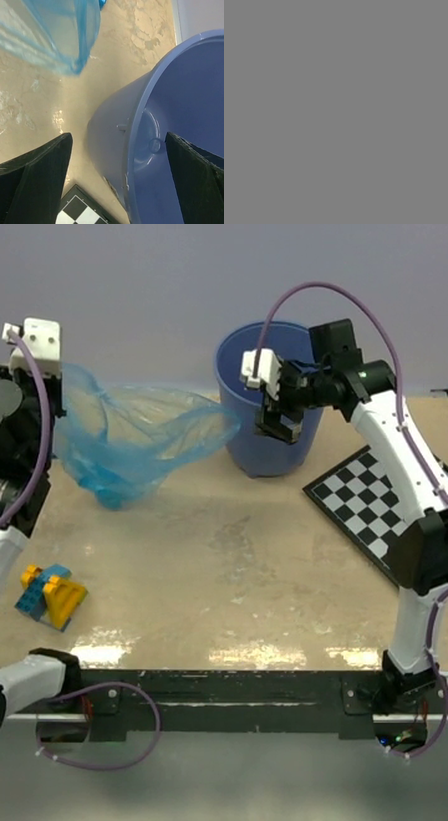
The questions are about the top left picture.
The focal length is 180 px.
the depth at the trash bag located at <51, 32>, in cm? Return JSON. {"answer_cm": 38.3}
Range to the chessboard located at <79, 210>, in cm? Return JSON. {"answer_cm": 36.3}
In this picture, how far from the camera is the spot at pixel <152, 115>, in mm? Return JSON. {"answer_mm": 450}
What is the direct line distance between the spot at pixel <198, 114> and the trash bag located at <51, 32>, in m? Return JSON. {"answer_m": 0.325}
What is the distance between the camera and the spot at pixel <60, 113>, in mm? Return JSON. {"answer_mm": 382}
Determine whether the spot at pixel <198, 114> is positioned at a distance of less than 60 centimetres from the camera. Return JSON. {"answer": true}
